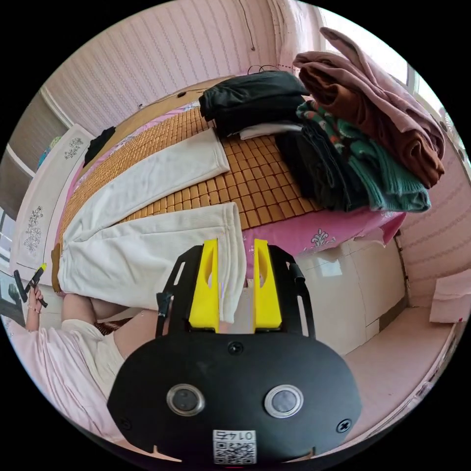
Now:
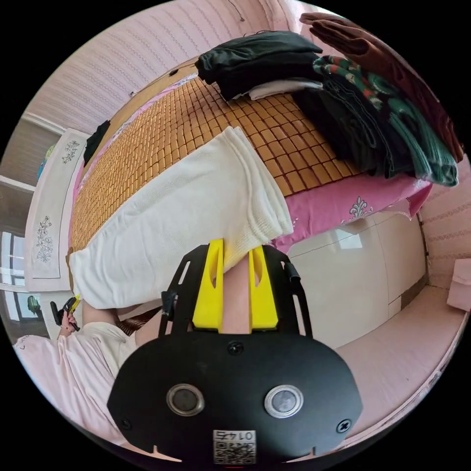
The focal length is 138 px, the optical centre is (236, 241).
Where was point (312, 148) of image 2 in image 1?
[282, 187]
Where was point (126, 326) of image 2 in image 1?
[103, 328]
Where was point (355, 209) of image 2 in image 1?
[317, 239]
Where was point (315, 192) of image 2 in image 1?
[279, 224]
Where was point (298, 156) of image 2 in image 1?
[269, 194]
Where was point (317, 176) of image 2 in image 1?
[283, 211]
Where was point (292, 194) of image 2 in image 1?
[259, 225]
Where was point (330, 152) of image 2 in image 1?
[297, 191]
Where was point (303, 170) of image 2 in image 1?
[272, 206]
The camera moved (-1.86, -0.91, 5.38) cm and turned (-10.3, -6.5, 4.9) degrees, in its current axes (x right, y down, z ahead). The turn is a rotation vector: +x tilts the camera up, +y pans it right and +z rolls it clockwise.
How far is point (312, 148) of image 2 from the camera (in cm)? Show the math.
Same point in image 1: (282, 187)
Lens distortion: too large to triangulate
Estimated depth: about 20.6 cm
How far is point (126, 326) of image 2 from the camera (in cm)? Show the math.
Same point in image 1: (103, 328)
Lens distortion: too large to triangulate
Estimated depth: about 35.4 cm
